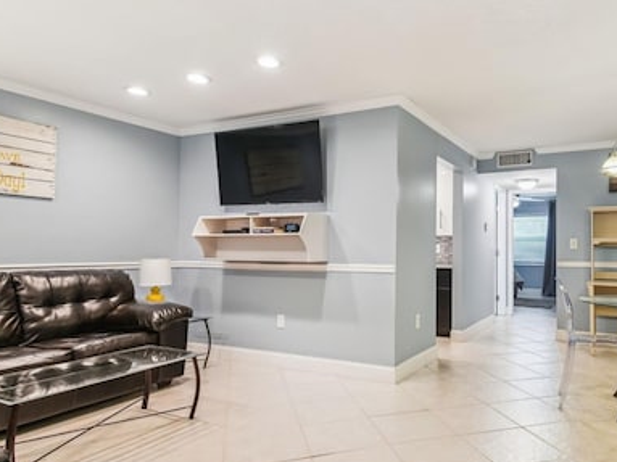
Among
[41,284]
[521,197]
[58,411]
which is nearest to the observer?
[58,411]

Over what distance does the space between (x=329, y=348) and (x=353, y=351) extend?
0.25 metres

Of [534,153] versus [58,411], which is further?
[534,153]

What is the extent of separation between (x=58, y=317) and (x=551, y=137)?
4.96m

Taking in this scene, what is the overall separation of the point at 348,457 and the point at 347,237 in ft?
6.44

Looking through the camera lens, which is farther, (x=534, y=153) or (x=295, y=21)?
(x=534, y=153)

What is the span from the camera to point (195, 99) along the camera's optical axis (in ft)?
13.4

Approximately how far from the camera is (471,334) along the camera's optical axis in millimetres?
5266

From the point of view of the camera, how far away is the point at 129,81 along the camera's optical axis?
3775 mm

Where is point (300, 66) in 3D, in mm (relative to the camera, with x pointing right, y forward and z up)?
(-24, 3180, 1155)

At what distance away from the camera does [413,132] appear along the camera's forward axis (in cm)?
389

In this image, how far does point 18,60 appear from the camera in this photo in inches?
138

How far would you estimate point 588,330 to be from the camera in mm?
4588

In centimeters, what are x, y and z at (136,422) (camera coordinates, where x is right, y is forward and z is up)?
(-105, 303, -122)

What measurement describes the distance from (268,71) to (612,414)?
11.1 ft

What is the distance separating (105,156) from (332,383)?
301 cm

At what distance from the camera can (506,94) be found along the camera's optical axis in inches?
133

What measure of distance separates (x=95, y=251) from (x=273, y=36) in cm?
282

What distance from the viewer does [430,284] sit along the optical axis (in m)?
4.29

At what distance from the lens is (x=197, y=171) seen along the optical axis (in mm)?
5014

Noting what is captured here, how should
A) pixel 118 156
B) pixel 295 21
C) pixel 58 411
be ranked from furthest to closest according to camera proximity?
1. pixel 118 156
2. pixel 58 411
3. pixel 295 21

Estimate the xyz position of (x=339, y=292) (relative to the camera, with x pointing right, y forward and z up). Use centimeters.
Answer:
(30, 392, -55)

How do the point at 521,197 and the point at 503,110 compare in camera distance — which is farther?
the point at 521,197
